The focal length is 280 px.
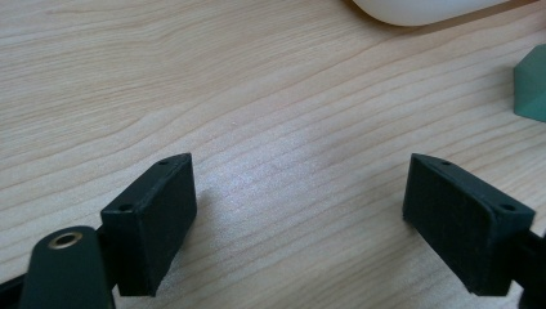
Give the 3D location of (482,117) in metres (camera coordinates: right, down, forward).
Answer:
(0.093, -0.017, 0.123)

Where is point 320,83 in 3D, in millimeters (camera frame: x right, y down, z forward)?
(22, -34, 132)

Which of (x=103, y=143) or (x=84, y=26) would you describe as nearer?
(x=103, y=143)

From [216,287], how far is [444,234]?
0.069m

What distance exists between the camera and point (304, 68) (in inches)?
5.39

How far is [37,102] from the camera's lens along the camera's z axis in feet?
0.415

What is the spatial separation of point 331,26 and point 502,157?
10.2 centimetres

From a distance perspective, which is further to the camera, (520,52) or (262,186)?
(520,52)

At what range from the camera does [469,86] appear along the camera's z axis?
0.432ft

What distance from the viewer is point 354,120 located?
0.122m

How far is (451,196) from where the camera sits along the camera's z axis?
0.222 feet

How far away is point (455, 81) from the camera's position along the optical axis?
0.133m

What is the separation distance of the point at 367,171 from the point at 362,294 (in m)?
0.044

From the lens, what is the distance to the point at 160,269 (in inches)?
2.53

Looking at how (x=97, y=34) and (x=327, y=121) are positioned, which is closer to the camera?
(x=327, y=121)

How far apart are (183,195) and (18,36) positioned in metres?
0.148

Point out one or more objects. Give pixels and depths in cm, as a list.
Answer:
- teal brick (532, 90): 11.8 cm

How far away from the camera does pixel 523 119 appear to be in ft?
0.402
